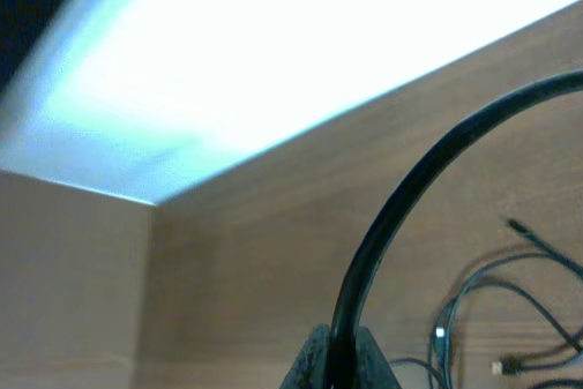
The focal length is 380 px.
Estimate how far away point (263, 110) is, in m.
0.67
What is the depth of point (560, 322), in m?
0.41
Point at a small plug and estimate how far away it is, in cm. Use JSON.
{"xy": [507, 367], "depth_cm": 42.8}
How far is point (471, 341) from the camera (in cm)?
45.9
